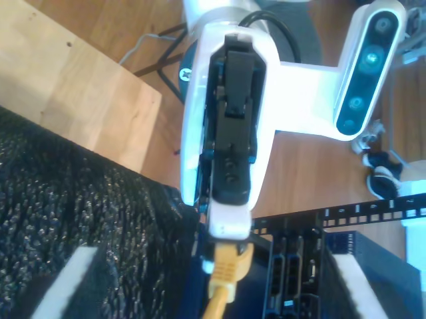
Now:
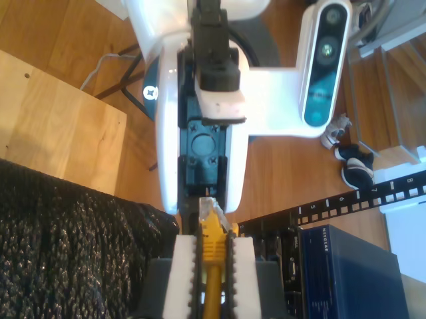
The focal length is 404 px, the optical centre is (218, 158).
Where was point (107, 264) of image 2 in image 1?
[126, 241]
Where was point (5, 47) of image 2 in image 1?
[49, 15]
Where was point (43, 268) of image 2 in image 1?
[64, 237]
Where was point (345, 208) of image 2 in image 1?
[376, 216]
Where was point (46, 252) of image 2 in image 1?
[68, 222]
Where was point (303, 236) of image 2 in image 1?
[327, 239]
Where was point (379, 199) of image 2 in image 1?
[413, 210]
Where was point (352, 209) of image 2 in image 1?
[383, 217]
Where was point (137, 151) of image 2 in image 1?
[165, 133]
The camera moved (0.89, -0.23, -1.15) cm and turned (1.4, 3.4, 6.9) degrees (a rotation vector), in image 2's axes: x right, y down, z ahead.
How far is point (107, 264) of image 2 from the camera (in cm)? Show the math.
In image 1: (126, 241)
Lens distortion: small
Corrected for the turn = (126, 241) rotated by (-1.4, -3.4, -6.9) degrees = (111, 265)
Shift in x = 111 - 107 = 4 px, too small to triangulate
Estimated depth ≈ 52.0 cm
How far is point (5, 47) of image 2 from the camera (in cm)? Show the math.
In image 1: (49, 15)
Lens distortion: small
Corrected for the turn = (49, 15) rotated by (-1.4, -3.4, -6.9) degrees = (6, 45)
Shift in y = 45 - 47 = -2 px, too small to triangulate
Estimated depth ≈ 152.6 cm
